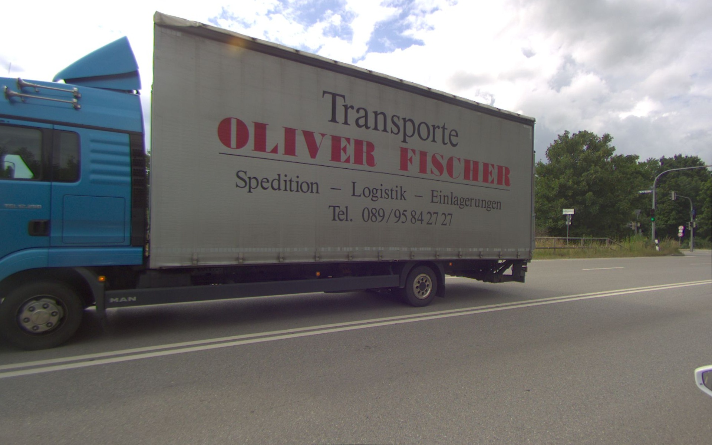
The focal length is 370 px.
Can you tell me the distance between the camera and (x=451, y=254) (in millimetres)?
7032

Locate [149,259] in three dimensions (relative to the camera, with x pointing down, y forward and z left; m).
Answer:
(0.42, 4.58, 2.62)

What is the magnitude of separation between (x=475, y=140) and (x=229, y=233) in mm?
5100

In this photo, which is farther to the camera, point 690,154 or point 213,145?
point 690,154

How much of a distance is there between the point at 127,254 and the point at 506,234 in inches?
273

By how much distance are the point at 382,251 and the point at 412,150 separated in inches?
73.5

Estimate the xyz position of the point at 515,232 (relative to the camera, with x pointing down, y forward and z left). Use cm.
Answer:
(16, 813, -348)

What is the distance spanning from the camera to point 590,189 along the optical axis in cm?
3154

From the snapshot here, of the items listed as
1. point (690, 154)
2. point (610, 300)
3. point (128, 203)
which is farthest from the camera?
point (690, 154)

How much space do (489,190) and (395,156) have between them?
2494 millimetres

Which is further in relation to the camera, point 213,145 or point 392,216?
point 392,216

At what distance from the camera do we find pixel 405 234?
6.53m

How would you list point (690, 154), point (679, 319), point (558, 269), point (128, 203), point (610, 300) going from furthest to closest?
point (690, 154) > point (558, 269) > point (610, 300) > point (679, 319) > point (128, 203)

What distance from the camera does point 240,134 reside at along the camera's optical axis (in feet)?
19.1

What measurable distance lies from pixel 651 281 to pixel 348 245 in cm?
980

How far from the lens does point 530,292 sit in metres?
8.53

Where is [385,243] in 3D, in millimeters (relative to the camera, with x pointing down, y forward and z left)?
(301, 6338, -461)

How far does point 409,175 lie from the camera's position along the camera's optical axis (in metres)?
6.55

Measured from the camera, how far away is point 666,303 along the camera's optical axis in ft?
24.6

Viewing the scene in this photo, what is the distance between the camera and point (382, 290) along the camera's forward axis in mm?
8253

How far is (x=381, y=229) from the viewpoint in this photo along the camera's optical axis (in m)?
6.25

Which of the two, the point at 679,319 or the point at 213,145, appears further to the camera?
the point at 679,319

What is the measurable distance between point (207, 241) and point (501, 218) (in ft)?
19.3
